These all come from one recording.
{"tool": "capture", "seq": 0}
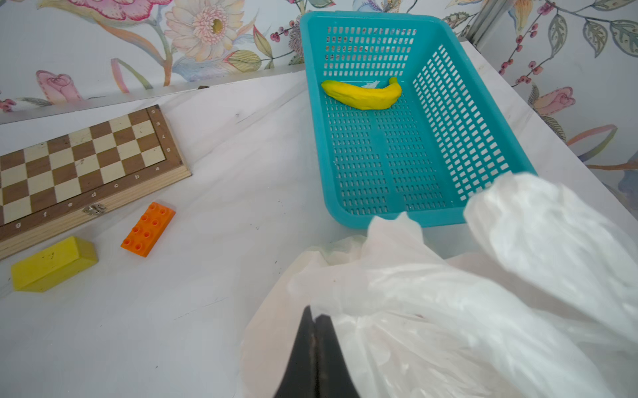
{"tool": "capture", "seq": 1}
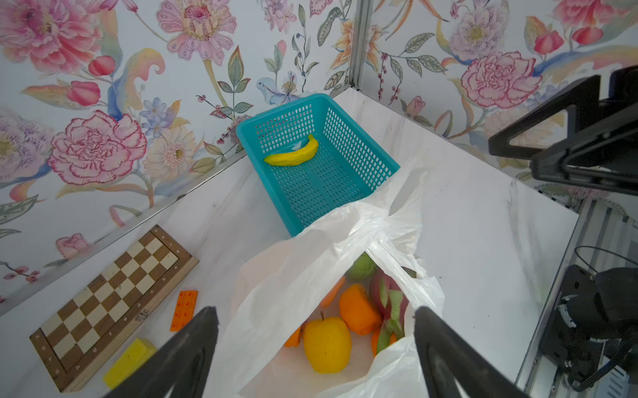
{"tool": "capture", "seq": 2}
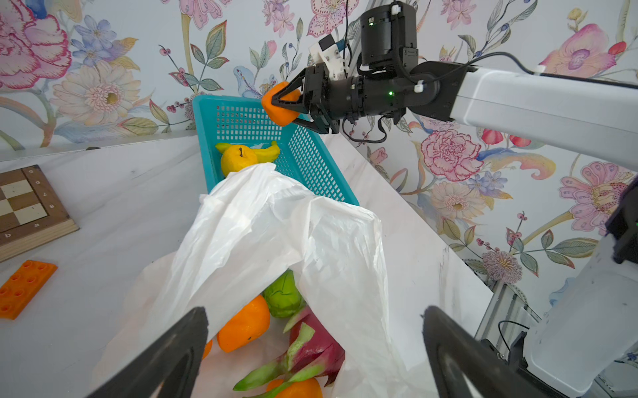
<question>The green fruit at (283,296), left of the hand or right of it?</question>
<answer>left</answer>
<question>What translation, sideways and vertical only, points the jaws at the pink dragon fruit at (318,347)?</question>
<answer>0.2 in right, 7.8 in down</answer>
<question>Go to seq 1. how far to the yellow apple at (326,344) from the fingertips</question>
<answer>roughly 11.2 in</answer>
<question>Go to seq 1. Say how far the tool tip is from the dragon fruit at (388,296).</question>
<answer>roughly 11.6 in</answer>
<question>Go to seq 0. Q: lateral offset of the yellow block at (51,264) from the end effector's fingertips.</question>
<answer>11.5 in left</answer>
